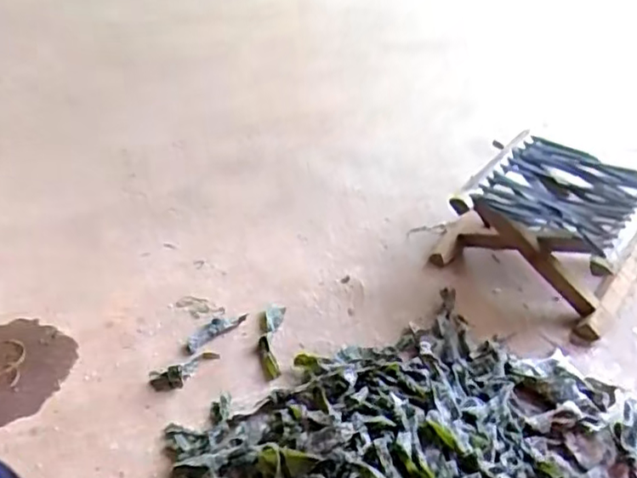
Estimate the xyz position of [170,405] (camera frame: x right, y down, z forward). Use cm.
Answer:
(-17.8, 20.0, 72.5)

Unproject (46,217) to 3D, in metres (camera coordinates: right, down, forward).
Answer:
(-0.449, -0.036, 0.984)

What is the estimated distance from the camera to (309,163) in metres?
1.125

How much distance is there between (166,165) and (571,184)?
63.9 cm

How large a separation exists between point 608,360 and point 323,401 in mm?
401

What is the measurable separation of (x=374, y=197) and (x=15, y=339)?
0.618 meters

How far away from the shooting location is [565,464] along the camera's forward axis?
684mm

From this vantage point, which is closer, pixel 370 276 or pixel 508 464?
pixel 508 464

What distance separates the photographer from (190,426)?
70.1cm

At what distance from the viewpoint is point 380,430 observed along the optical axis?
2.118 ft

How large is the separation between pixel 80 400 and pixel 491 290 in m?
0.596

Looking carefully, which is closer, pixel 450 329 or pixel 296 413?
pixel 296 413

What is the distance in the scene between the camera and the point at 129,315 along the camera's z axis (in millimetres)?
824

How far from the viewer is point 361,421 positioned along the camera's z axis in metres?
0.666

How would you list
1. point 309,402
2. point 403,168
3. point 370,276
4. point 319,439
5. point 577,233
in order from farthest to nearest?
point 403,168
point 370,276
point 577,233
point 309,402
point 319,439

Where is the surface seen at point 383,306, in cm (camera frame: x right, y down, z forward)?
(9.2, 9.7, 88.8)

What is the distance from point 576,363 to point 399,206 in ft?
1.232

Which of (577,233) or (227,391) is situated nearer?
(227,391)

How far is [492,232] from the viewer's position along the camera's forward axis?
0.932 meters

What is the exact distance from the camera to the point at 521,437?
2.279 ft

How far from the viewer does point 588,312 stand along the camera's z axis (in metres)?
0.875

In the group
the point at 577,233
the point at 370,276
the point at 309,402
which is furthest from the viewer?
the point at 370,276

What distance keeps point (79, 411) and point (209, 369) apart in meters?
0.163
